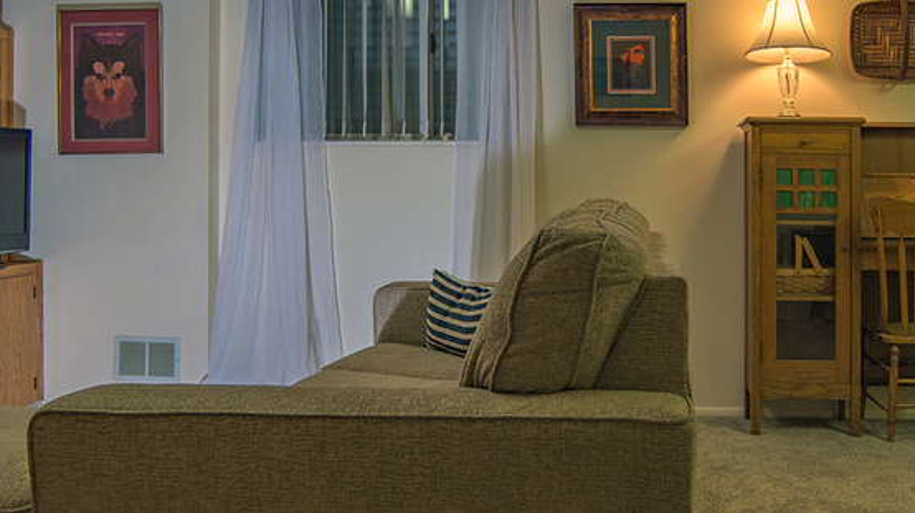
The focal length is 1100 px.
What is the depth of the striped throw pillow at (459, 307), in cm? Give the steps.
Edge pixels: (463, 280), (441, 351)
Actual size ≈ 24.3 cm
Size in the image = sqrt((463 - 441)^2 + (351 - 280)^2) = 74 px
Distance = focal length * actual size / size in the image = 1100 * 24.3 / 74 = 361.2 cm
